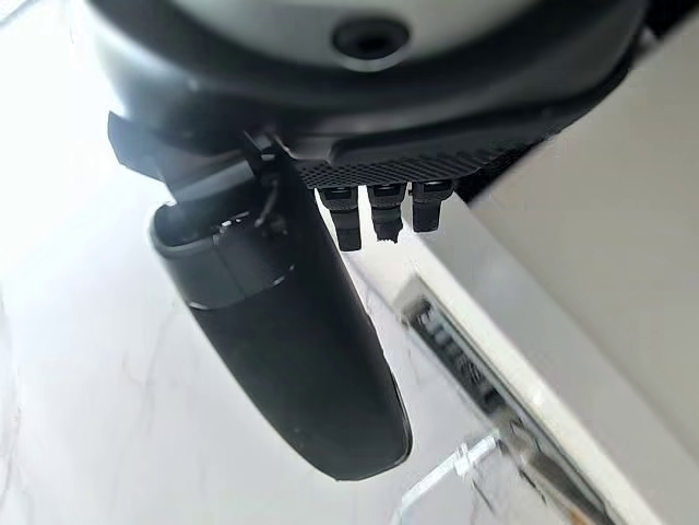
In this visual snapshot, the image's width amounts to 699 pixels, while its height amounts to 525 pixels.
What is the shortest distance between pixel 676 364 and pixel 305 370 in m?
0.286

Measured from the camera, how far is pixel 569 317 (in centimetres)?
21.2

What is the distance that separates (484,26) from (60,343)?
1023 mm

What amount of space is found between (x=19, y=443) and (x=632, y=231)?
3.790ft

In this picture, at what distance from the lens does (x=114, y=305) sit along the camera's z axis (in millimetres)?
778

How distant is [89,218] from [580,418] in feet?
3.378

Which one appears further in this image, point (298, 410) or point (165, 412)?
point (165, 412)

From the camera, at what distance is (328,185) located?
96 mm

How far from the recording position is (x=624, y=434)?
19.6cm

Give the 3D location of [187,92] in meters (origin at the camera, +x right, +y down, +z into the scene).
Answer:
(-0.022, -0.025, 0.045)

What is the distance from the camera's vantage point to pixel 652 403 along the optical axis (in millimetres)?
216

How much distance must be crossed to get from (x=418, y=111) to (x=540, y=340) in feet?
0.663

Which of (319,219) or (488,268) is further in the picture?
(488,268)

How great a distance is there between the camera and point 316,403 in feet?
0.246

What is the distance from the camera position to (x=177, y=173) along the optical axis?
5.5 cm

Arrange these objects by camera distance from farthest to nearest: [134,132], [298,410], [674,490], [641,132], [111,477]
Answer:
[111,477] → [641,132] → [674,490] → [298,410] → [134,132]

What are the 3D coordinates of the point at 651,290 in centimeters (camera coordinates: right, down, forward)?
(21.9, 1.1, 23.7)

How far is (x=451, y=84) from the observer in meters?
0.047

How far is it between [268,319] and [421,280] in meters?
0.241

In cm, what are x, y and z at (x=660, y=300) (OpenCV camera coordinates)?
(22.4, 1.8, 23.5)

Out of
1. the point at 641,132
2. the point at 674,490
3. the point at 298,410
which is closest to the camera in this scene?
the point at 298,410

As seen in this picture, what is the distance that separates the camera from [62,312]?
2.574 feet

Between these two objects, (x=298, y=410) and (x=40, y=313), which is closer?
(x=298, y=410)
